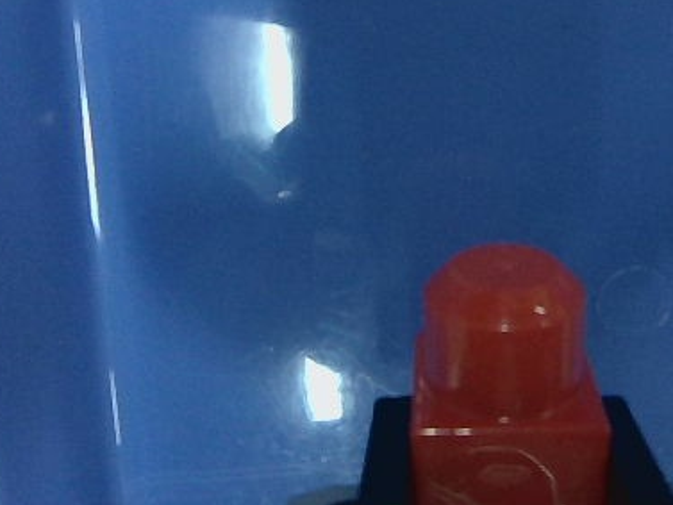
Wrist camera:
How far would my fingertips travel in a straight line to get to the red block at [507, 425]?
1.4 in
